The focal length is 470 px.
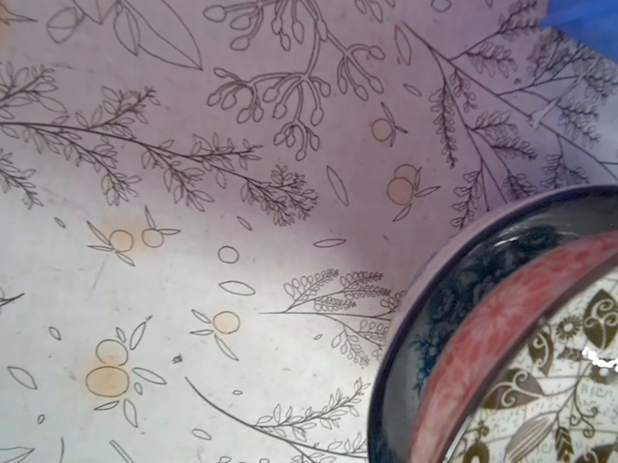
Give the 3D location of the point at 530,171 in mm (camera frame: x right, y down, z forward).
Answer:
(81, -20, 158)

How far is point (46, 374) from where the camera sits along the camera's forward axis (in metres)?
0.176

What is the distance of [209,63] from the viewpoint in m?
0.152

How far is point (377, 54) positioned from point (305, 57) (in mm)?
23

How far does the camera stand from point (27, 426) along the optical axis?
0.180 meters

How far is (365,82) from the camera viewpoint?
0.152 m

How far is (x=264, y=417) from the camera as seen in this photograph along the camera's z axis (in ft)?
0.592

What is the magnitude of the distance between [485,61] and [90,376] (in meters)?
0.164

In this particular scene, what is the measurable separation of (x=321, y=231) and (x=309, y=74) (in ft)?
0.157

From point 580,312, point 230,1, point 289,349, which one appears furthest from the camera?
point 289,349

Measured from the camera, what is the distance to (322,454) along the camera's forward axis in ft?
0.605

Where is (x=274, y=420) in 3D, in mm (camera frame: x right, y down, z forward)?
(-11, 66, 181)

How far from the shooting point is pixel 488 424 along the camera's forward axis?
0.421ft

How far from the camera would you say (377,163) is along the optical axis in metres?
0.158

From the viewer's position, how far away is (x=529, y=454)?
13.2cm

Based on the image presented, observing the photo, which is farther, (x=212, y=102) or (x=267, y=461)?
(x=267, y=461)

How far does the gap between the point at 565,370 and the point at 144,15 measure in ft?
0.518

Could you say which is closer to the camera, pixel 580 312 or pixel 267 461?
pixel 580 312

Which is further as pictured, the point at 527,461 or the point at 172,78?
the point at 172,78

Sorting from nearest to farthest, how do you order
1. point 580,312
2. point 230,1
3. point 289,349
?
point 580,312, point 230,1, point 289,349

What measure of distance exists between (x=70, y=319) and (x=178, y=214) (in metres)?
0.047

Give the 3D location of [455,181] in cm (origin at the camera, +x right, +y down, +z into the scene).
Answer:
(5.2, -1.6, 15.9)

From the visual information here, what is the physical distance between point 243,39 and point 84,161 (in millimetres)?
58
